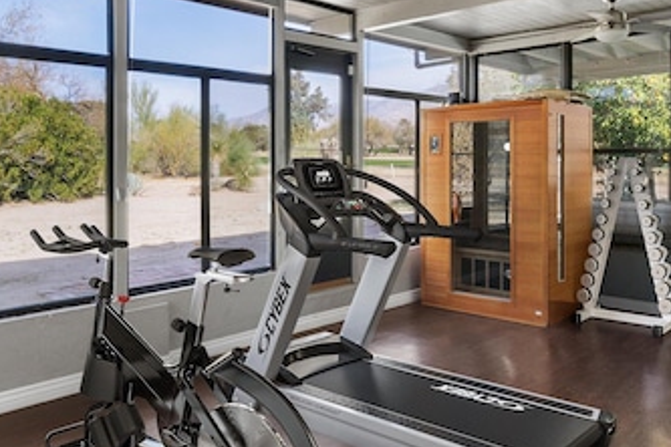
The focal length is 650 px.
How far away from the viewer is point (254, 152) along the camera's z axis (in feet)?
17.6

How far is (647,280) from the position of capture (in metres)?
6.47

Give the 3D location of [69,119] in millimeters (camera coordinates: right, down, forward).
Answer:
(-1743, -679, 4039)

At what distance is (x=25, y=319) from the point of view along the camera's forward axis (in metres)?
3.75

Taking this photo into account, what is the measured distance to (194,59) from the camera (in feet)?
15.7

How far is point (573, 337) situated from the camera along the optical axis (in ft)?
19.3

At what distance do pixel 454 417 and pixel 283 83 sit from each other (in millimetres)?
3141

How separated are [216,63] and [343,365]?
2470mm

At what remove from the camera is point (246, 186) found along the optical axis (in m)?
5.35

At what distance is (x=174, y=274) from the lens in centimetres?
475

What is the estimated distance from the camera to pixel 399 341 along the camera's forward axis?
18.3 feet

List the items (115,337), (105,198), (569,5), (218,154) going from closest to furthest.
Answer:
(115,337) → (105,198) → (218,154) → (569,5)

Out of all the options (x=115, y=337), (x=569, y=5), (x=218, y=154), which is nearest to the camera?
(x=115, y=337)

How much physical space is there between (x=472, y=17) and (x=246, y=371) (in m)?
5.20

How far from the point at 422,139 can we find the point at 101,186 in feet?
12.5

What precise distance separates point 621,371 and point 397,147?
3058 mm

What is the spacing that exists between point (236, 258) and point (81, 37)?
2254 mm

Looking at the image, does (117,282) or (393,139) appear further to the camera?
(393,139)

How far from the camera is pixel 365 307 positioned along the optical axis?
166 inches

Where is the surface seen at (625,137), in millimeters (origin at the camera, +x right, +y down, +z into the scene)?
(2822, -870, 6947)

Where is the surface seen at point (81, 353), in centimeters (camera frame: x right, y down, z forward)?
(-163, 83, 404)

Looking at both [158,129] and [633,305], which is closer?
[158,129]

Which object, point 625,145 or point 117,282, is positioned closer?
point 117,282
